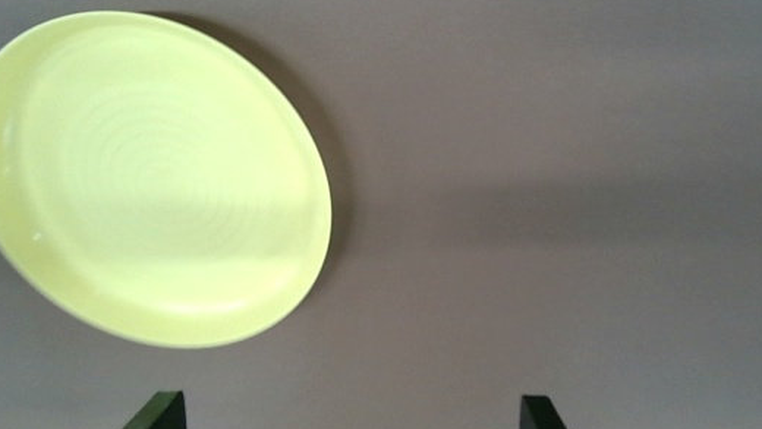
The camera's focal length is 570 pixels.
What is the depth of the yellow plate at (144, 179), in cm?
27.3
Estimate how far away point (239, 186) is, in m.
0.292
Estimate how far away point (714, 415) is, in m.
0.346
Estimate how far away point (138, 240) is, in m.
0.312
